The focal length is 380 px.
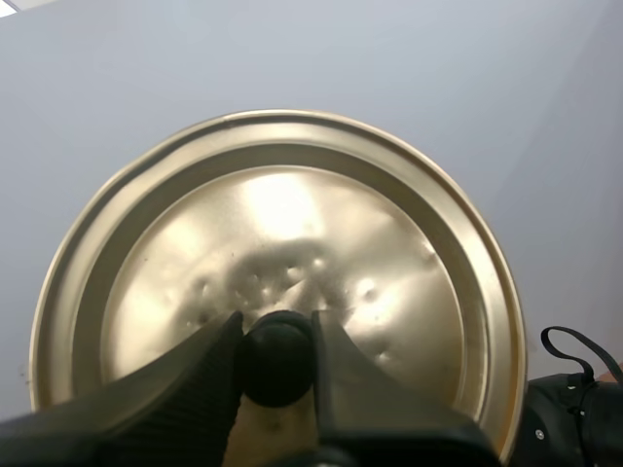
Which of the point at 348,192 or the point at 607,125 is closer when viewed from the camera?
the point at 348,192

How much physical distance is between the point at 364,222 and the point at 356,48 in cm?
36.7

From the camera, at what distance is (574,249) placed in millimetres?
596

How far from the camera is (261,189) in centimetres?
15.7

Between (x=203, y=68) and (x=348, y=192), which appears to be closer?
(x=348, y=192)

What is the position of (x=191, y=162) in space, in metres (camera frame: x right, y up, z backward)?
(-0.050, 0.027, -0.149)

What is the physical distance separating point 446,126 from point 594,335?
46.5cm

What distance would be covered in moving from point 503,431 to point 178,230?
14.2cm

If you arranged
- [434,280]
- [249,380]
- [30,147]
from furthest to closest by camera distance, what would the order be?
1. [30,147]
2. [434,280]
3. [249,380]

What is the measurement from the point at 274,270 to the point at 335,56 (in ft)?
1.21

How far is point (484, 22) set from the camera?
19.11 inches

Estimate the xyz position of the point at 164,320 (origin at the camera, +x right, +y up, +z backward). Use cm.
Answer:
(-6.1, -3.5, -14.8)

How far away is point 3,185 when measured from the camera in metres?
0.39

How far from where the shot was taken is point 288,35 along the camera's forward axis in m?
0.43

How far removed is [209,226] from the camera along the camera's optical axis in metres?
0.15

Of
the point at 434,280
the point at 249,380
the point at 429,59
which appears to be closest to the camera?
the point at 249,380

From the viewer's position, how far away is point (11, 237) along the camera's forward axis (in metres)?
0.40

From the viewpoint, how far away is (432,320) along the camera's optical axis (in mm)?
149

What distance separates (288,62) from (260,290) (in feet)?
1.17

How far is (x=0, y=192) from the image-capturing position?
0.39 m

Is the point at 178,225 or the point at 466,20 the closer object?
the point at 178,225

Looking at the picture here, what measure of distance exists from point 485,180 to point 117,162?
18.44 inches

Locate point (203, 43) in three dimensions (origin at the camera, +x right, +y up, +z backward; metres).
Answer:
(-0.124, 0.206, -0.408)
